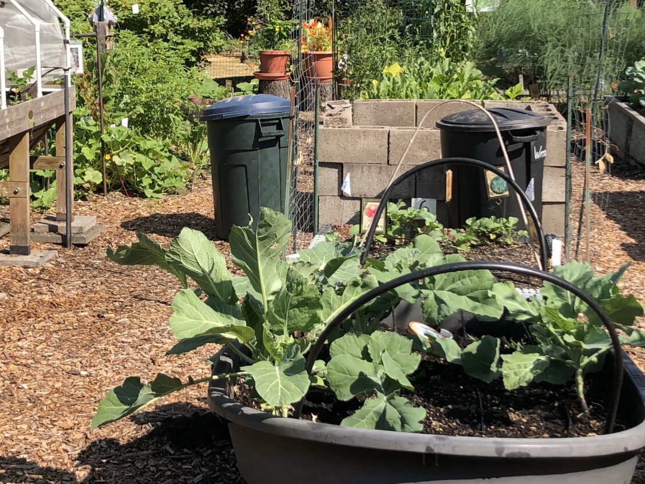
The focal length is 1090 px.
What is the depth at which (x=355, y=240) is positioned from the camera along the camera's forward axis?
4068 millimetres

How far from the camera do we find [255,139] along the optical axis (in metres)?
6.67

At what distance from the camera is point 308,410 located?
9.43 ft

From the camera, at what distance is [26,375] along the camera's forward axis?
14.7 ft

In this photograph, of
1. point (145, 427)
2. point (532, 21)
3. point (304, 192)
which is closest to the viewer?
point (145, 427)

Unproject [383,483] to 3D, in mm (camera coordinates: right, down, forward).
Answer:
(133, 542, 2493)

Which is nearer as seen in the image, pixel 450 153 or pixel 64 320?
pixel 64 320

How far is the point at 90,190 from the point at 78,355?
3984 mm

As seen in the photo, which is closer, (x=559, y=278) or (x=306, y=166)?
(x=559, y=278)

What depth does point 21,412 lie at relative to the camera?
13.2 ft

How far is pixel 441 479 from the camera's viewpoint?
8.13 feet

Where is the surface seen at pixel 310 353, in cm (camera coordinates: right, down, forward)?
(-3, 27, 266)

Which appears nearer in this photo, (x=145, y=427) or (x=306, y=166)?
(x=145, y=427)

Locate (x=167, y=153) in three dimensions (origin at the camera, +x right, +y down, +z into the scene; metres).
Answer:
(-1.29, -0.73, 8.93)

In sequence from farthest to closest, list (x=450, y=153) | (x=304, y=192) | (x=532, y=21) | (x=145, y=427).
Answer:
(x=532, y=21) > (x=304, y=192) > (x=450, y=153) > (x=145, y=427)

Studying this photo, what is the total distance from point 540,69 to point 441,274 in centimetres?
1017

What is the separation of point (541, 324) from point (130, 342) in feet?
8.02

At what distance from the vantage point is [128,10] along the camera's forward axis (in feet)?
42.2

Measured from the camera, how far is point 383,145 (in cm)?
699

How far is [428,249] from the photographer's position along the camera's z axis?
10.3ft

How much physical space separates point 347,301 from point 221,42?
12367 mm

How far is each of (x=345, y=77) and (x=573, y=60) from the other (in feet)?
19.7

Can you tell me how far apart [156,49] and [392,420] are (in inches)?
353
